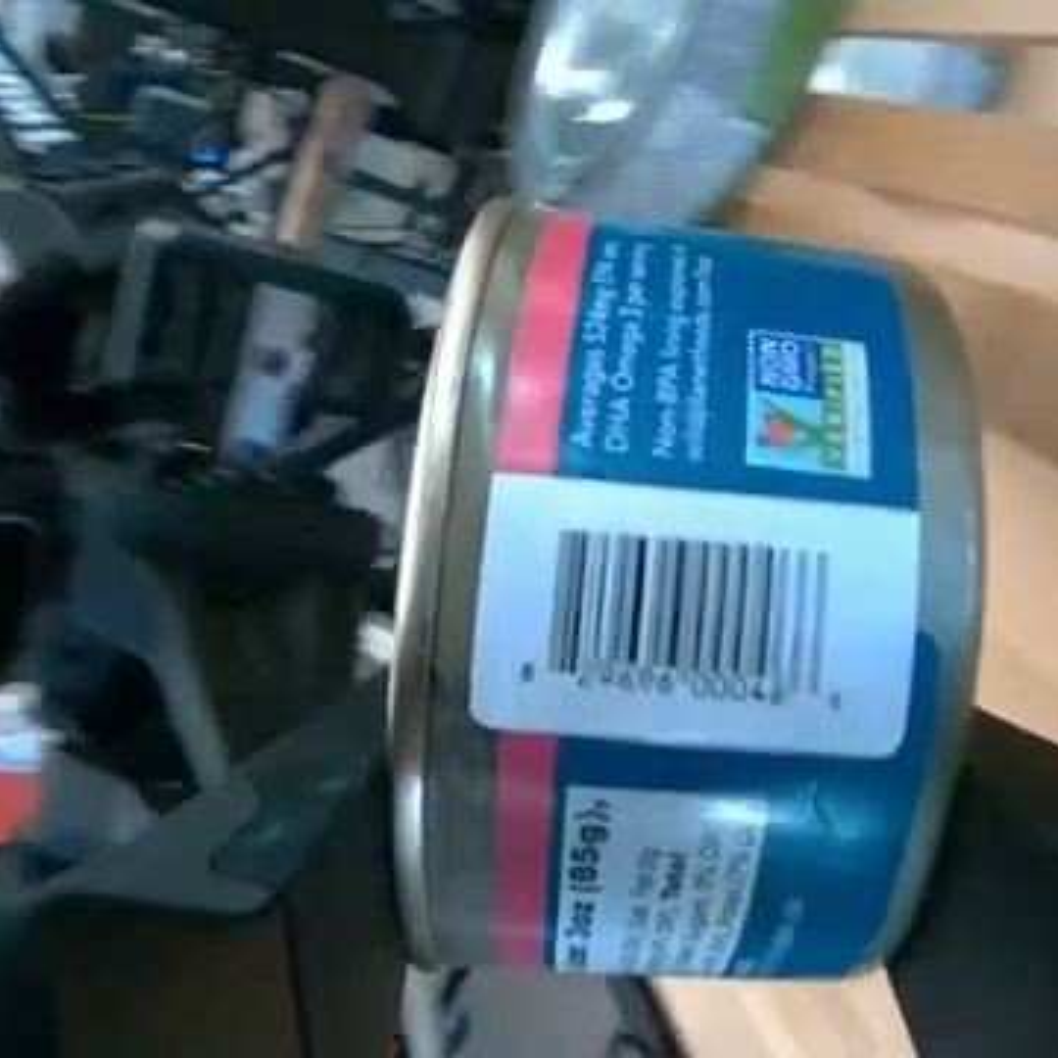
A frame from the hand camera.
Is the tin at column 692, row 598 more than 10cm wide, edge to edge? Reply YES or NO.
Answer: NO
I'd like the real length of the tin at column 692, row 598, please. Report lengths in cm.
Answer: Best guess, 6.9cm.
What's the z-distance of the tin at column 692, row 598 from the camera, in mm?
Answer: The camera is 74mm from the tin at column 692, row 598.
